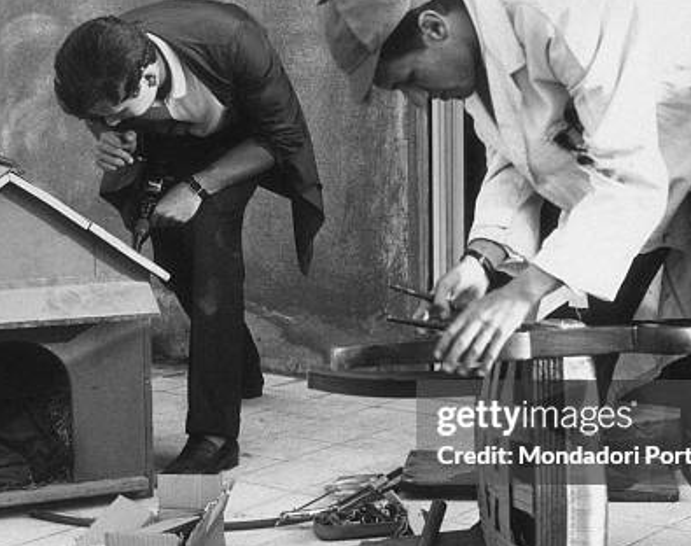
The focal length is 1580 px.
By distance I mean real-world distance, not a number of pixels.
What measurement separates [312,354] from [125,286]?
6.99 ft

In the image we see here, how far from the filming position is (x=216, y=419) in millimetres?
5141

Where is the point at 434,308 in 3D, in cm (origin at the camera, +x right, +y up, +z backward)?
(19, -8, -331)

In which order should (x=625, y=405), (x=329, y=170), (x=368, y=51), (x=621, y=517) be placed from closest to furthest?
(x=368, y=51)
(x=621, y=517)
(x=625, y=405)
(x=329, y=170)

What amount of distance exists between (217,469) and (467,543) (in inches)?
49.0

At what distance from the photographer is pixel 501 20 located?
315 cm

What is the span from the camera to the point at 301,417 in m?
5.96

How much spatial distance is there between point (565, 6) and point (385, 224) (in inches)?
133

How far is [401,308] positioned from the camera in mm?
6382

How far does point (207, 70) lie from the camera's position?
16.4ft

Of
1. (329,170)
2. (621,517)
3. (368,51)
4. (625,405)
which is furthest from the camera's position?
(329,170)

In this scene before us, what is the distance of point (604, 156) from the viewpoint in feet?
9.72

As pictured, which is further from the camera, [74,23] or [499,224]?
[74,23]

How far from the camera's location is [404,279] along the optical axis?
6.39 metres

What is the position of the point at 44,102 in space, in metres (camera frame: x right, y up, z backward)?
(-1.43, 0.81, -7.49)

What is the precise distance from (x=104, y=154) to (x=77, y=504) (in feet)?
3.72

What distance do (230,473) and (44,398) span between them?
2.13 feet

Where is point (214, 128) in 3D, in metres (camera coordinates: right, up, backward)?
(-0.43, 0.47, -5.12)

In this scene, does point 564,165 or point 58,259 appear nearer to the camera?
point 564,165

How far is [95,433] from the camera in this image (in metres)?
4.71

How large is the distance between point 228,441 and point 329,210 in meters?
1.61

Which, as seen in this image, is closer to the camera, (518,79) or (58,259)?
(518,79)

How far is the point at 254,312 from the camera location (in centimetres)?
684
